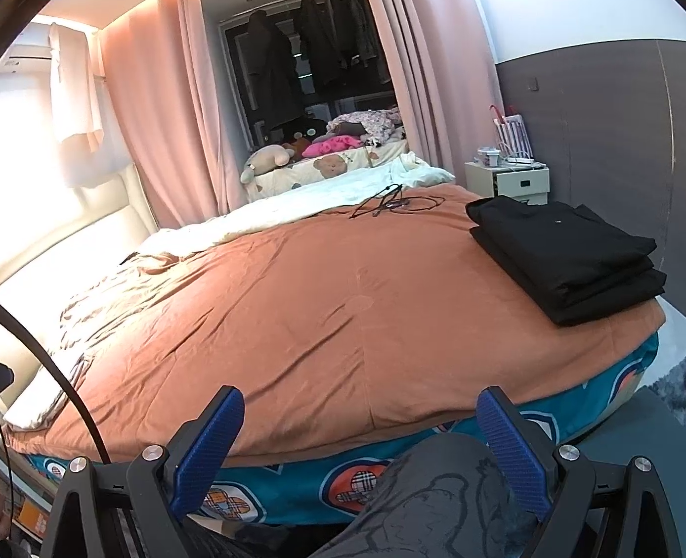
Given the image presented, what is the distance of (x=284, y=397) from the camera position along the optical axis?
0.41m

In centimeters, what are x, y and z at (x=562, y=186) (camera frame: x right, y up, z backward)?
(123.8, 55.9, -143.6)

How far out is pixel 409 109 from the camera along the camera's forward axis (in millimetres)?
1736

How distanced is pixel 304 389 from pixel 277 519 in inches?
12.50

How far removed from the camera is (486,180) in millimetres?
1624

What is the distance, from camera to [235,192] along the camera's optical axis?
1.90m

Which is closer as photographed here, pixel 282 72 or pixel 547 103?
pixel 547 103

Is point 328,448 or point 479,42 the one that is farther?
point 479,42

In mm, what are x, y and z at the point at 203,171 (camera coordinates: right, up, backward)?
(-881, 683, -1768)

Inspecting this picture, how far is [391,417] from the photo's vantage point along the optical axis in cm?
36.7

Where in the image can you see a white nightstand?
(508, 180)

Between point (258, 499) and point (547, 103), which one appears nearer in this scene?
point (258, 499)

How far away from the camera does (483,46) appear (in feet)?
5.10

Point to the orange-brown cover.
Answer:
(323, 316)

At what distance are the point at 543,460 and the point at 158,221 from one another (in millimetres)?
2229

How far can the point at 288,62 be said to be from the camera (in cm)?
203.0

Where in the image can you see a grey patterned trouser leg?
(412, 529)

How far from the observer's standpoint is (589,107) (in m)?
1.00

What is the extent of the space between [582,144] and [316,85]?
187.9 centimetres

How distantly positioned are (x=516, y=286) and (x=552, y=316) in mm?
125
